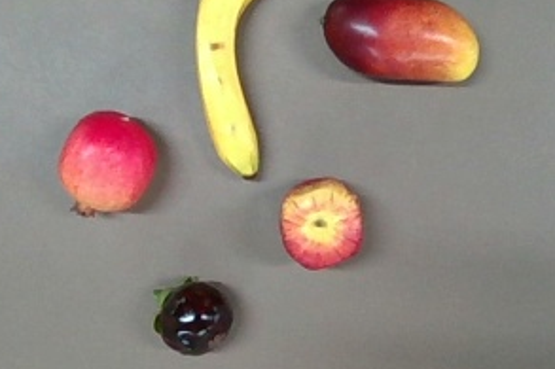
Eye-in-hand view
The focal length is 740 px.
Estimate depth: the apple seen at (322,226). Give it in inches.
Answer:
22.0 inches
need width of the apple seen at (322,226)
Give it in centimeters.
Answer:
6.2 centimeters
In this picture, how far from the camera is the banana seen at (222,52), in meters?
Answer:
0.572 meters
